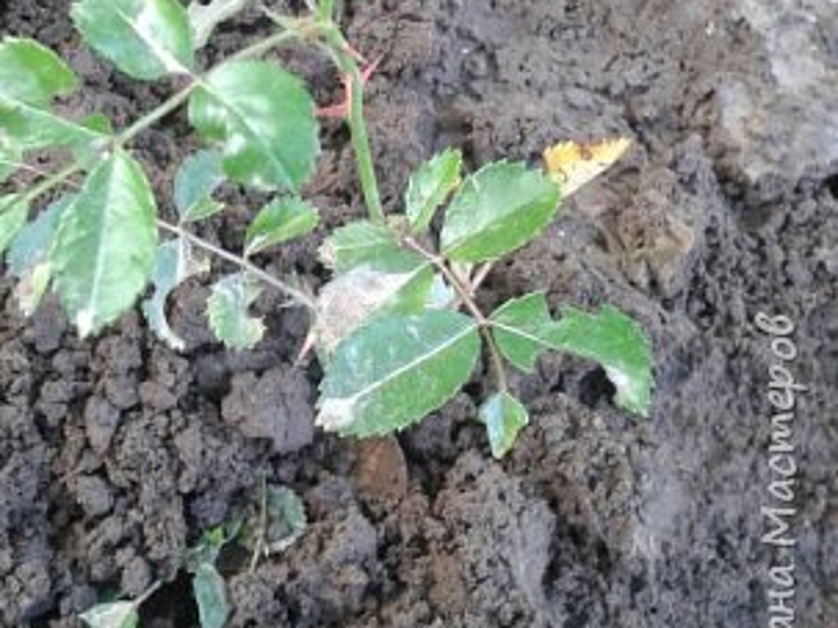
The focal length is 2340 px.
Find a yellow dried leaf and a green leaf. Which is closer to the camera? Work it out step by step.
Yellow dried leaf: pixel (582, 161), depth ~ 56.8 cm
Green leaf: pixel (106, 244), depth ~ 40.6 cm
Compare the depths: 40.6 < 56.8
Closer to the camera: green leaf
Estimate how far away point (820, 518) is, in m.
0.584
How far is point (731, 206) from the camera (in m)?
0.617
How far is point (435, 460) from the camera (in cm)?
55.3
